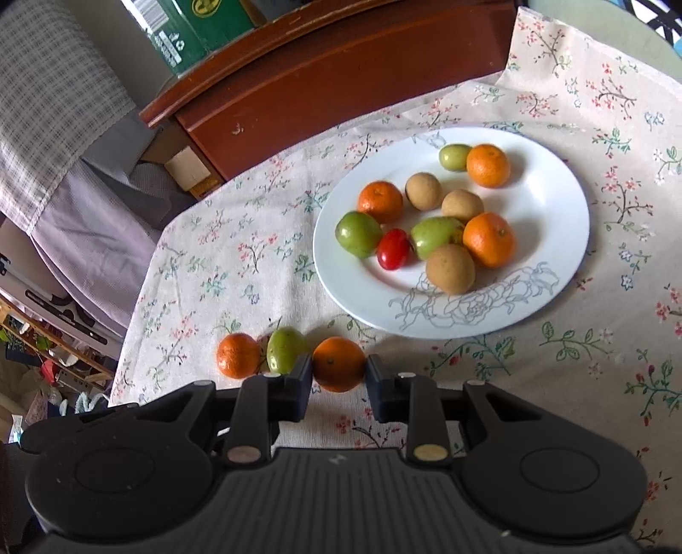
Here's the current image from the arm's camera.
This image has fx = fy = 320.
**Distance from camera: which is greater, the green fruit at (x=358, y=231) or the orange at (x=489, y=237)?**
green fruit

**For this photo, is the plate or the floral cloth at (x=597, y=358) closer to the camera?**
floral cloth

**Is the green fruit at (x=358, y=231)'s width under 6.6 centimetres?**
yep

